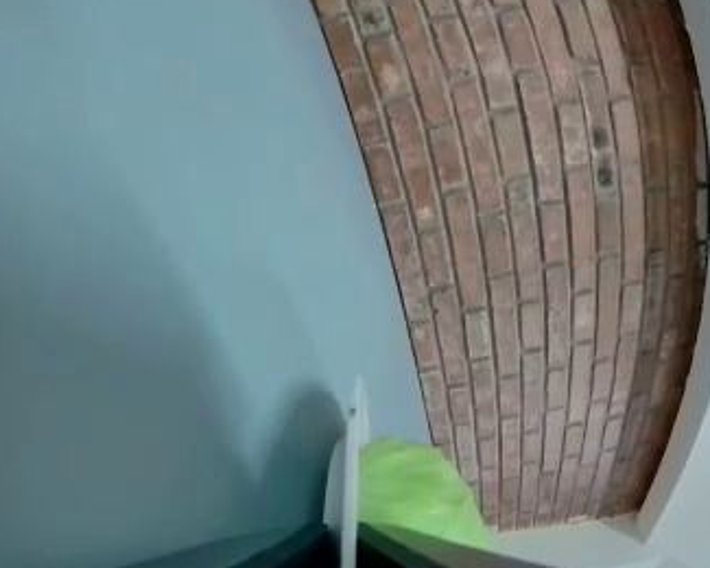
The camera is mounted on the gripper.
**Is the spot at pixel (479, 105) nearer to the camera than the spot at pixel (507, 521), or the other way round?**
the spot at pixel (479, 105)

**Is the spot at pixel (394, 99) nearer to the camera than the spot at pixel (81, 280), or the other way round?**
the spot at pixel (81, 280)

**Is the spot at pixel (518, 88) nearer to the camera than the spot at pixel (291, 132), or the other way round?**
the spot at pixel (291, 132)

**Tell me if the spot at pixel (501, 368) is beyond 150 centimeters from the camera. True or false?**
false

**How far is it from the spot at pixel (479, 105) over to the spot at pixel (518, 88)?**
7.7 centimeters

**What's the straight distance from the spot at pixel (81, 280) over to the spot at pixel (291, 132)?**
21.2 centimeters

